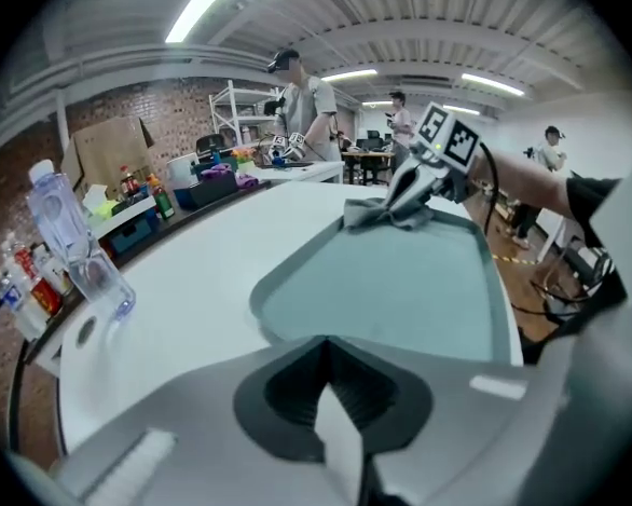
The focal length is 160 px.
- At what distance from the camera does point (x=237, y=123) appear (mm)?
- Roughly 1724 millimeters.
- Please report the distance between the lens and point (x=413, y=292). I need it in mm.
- Roughly 152 millimeters.
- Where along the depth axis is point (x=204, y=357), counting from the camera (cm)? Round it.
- Roughly 11 centimeters.
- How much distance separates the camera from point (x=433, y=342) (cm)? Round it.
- Roughly 11 centimeters.
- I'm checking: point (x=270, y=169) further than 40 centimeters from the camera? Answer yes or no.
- Yes.
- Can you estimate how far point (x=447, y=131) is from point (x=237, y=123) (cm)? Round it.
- Roughly 255 centimeters.
